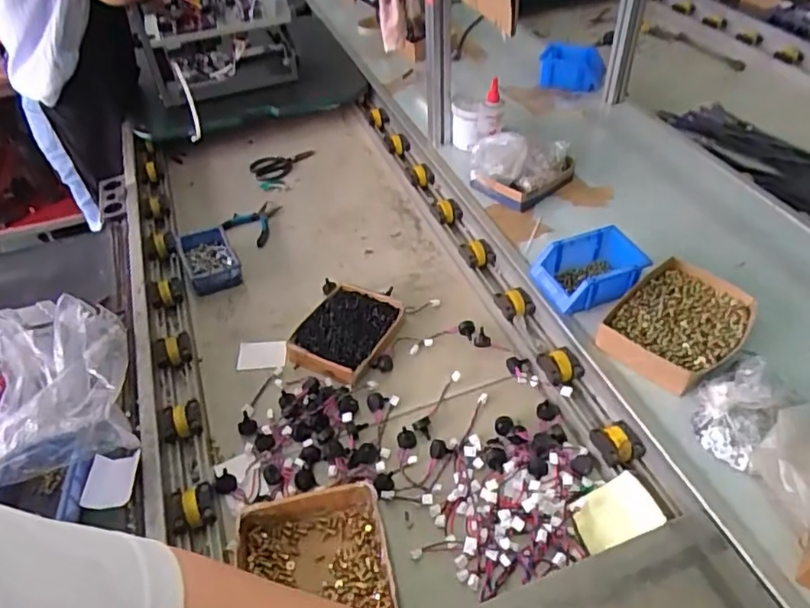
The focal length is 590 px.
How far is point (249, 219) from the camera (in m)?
1.24
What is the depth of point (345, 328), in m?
0.99
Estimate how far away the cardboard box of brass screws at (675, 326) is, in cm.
89.1
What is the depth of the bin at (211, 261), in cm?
114.3
